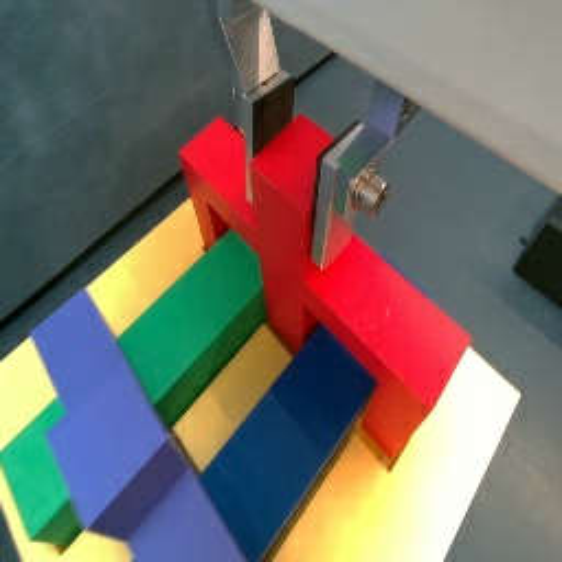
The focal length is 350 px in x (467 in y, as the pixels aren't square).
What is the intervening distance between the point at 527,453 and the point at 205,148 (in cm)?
25.8

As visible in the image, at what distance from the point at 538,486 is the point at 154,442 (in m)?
0.247

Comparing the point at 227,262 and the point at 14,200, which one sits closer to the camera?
the point at 227,262

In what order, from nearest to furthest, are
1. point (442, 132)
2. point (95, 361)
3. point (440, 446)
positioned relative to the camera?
point (95, 361) < point (440, 446) < point (442, 132)

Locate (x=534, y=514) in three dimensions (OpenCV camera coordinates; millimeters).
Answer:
(165, 110, 216)

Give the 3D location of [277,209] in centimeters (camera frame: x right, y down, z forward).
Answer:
(0.1, -2.2, 13.5)

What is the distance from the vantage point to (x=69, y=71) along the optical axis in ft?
0.936

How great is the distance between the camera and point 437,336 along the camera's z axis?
0.136 meters

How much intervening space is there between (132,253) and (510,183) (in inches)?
13.94

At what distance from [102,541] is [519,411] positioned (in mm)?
272

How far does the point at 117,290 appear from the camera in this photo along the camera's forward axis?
0.742ft

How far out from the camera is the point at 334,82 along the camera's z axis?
414mm

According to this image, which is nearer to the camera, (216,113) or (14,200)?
(14,200)

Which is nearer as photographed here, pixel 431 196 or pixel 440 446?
pixel 440 446

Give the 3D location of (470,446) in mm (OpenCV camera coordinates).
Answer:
(105, 66, 182)

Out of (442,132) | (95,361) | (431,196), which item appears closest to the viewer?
(95,361)

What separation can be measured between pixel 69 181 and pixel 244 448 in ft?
0.793

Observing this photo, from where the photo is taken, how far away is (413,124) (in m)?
0.379

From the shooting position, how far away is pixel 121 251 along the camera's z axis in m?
0.308

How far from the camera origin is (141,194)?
0.320 meters

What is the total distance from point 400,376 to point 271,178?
0.075 meters

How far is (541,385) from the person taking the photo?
252mm

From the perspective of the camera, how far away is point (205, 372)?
0.193 metres
